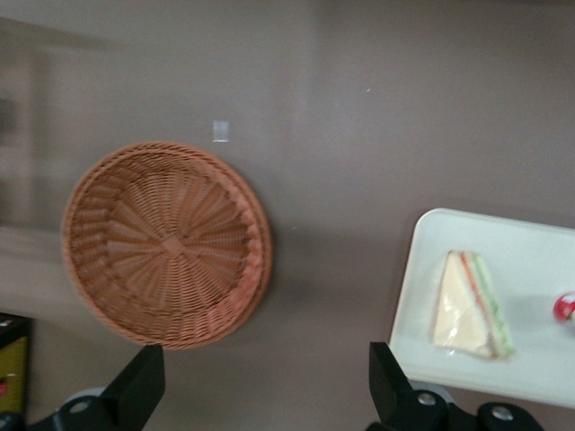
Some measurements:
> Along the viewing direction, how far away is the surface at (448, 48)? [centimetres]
Somewhere near 47.4 cm.
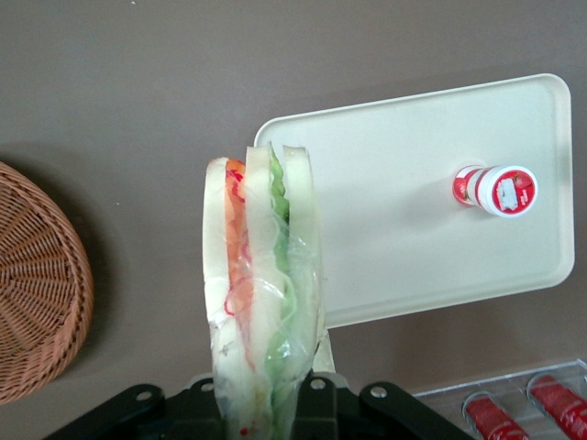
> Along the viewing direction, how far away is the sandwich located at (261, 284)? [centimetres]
Somewhere near 12.0 cm.
